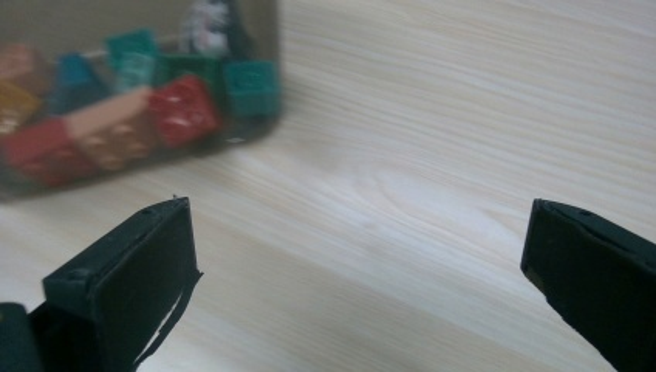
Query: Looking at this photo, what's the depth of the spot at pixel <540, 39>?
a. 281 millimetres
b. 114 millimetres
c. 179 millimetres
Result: a. 281 millimetres
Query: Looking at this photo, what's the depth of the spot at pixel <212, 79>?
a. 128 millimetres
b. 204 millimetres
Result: b. 204 millimetres
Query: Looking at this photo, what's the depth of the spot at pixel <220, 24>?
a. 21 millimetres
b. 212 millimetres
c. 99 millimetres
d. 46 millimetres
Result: b. 212 millimetres
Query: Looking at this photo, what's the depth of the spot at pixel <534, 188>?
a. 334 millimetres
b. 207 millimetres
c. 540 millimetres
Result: b. 207 millimetres
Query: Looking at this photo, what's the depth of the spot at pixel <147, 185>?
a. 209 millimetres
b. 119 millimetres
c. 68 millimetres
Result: a. 209 millimetres
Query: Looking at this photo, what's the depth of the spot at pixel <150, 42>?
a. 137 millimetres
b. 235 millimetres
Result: b. 235 millimetres
